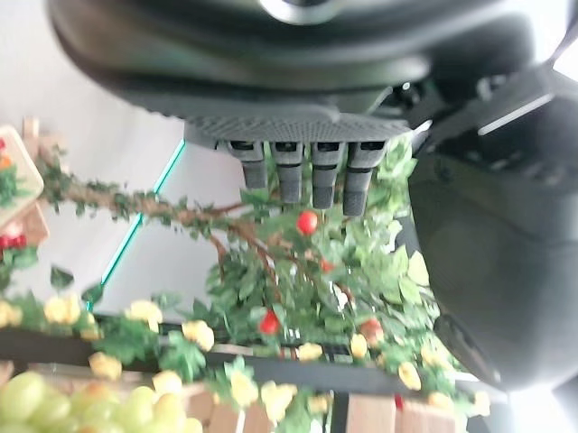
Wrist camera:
How far is pixel <480, 285> from where the picture was taken? [cm] Answer: 7.8cm
Ranking pixel <529, 327> and pixel <260, 72> by distance from the camera, which comes out farther? Answer: pixel <529, 327>
What's the depth of pixel <27, 138> in this frame? [cm] Answer: 99.6cm
